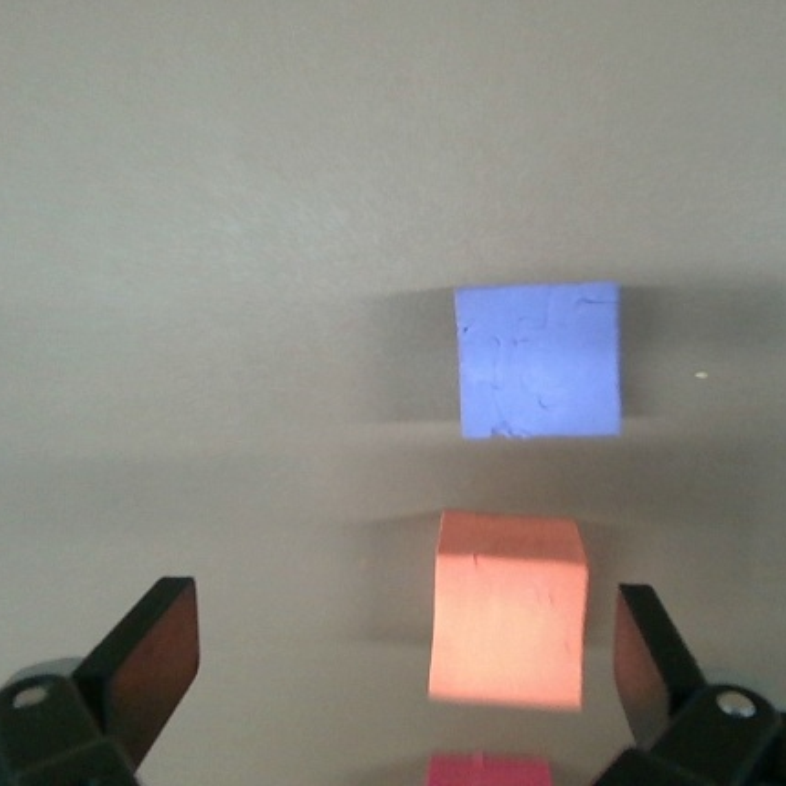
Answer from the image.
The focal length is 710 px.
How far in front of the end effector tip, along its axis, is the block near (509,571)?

~4.6 inches.

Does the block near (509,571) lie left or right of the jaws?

Right.

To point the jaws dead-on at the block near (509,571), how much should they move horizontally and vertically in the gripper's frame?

1.3 inches right, 1.4 inches down.

